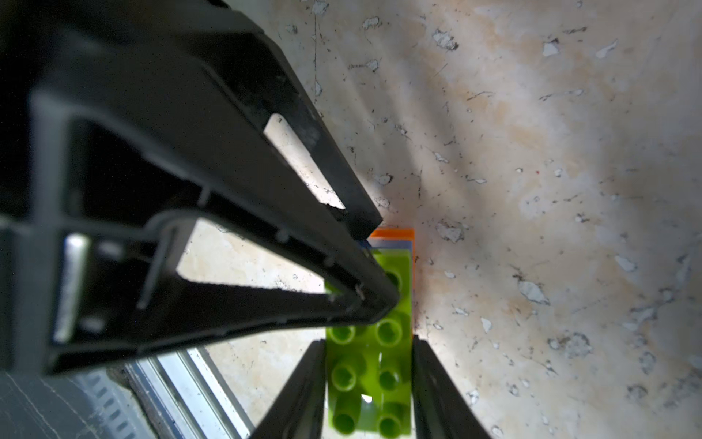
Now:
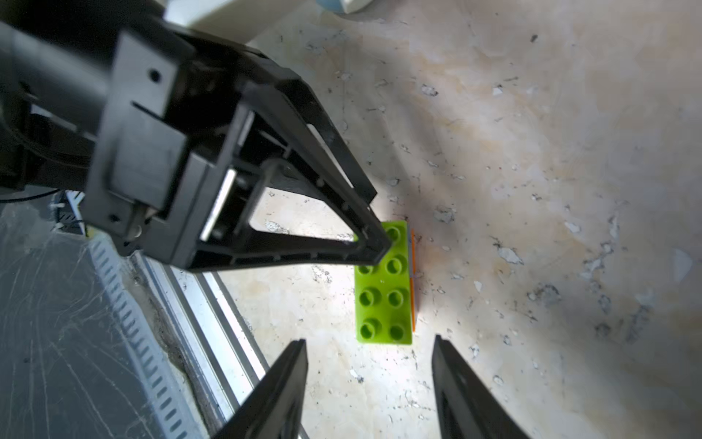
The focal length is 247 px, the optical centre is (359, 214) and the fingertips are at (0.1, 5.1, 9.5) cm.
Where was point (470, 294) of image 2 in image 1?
[475, 334]
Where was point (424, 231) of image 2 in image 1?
[422, 249]
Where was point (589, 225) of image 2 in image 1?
[649, 263]
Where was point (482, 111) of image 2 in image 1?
[523, 81]
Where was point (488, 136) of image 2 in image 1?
[526, 122]
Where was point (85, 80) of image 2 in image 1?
out of view
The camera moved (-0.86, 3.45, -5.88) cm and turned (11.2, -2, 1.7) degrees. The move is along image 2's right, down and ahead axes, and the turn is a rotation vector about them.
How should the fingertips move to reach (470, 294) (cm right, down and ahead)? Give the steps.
Match in image 1: (475, 334)
Lens distortion: small
Without the rotation = (475, 334) rotated by (-11.2, 2, -1.7) degrees = (506, 400)
Disparity in y = 400 − 294 = 106 px
Pixels from centre = 400 − 214 = 186 px
Depth = (focal length × move down − pixels from centre × move ahead) / disparity = (247 × 3.45 − 186 × (-5.88)) / 106 = (852.15 − (-1093.68)) / 106 = 1945.83 / 106 = 18.4 cm
Right of the camera ≈ 8.2 cm
Down from the camera ≈ 5.5 cm
Offset = (right, down, depth) − fingertips = (8.2, 5.5, 18.4) − (0.1, 5.1, 9.5) = (8.1, 0.4, 8.9) cm
Between the fingers? no
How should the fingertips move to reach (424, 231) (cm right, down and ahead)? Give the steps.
Match in image 1: (422, 249)
Lens distortion: small
Without the rotation = (422, 249) rotated by (-11.2, 2, -1.7) degrees = (436, 299)
Disparity in y = 299 − 231 = 68 px
Pixels from centre = 299 − 214 = 85 px
Depth = (focal length × move down − pixels from centre × move ahead) / disparity = (247 × 3.45 − 85 × (-5.88)) / 68 = (852.15 − (-499.8)) / 68 = 1351.95 / 68 = 19.9 cm
Right of the camera ≈ 5.3 cm
Down from the camera ≈ 1.2 cm
Offset = (right, down, depth) − fingertips = (5.3, 1.2, 19.9) − (0.1, 5.1, 9.5) = (5.2, -3.9, 10.4) cm
Between the fingers? no
